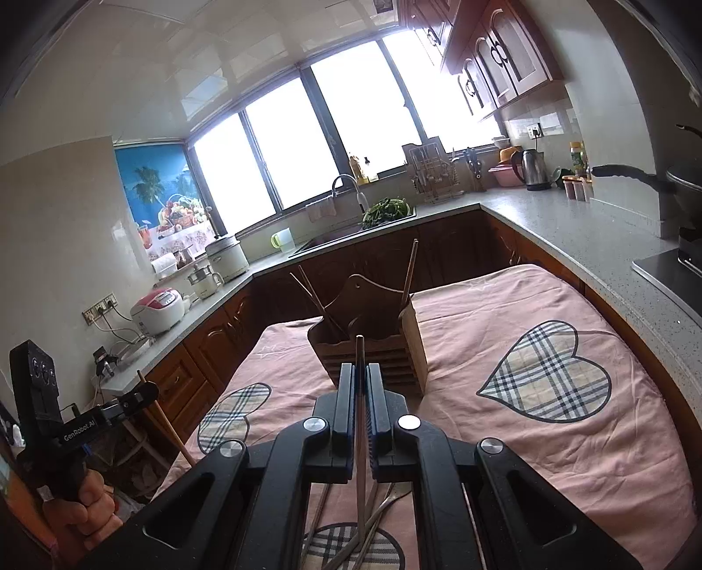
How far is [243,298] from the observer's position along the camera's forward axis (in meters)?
1.564

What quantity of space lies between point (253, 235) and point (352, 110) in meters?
1.347

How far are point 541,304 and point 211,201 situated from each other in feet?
8.965

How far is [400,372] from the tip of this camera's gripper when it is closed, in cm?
25.9

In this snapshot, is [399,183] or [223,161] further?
[223,161]

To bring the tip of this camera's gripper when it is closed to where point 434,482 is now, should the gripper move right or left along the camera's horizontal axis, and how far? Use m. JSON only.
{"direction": "right", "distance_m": 0.017}

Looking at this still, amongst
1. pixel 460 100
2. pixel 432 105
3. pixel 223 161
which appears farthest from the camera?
pixel 223 161

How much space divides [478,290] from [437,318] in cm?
13.2

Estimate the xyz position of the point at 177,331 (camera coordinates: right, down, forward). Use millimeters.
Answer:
(-892, 150, 1123)

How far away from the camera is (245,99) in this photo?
1.750m

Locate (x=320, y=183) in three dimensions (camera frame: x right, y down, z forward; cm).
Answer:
(-30.4, -97.9, 208.2)

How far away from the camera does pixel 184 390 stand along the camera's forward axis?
1.010 meters

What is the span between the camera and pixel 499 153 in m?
1.509

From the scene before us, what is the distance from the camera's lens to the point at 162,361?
3.066 feet

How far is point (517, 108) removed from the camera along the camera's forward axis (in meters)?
0.981

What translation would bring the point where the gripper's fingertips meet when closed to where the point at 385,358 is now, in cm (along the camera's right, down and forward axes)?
(3.9, 4.3, 23.9)

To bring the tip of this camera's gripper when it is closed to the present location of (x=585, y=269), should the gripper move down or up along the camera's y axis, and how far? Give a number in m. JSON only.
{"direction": "up", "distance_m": 0.099}

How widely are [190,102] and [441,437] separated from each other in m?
2.523

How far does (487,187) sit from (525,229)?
1.046 meters

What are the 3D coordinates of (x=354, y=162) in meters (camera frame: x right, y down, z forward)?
(-0.015, -0.999, 1.763)

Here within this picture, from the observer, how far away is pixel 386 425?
0.251 feet

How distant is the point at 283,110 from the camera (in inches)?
71.99

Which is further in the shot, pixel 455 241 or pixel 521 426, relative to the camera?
pixel 455 241

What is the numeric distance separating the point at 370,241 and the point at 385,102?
4.112ft

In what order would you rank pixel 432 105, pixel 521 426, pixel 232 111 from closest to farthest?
1. pixel 521 426
2. pixel 432 105
3. pixel 232 111

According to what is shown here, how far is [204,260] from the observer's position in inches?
71.47

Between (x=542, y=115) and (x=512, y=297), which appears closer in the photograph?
(x=512, y=297)
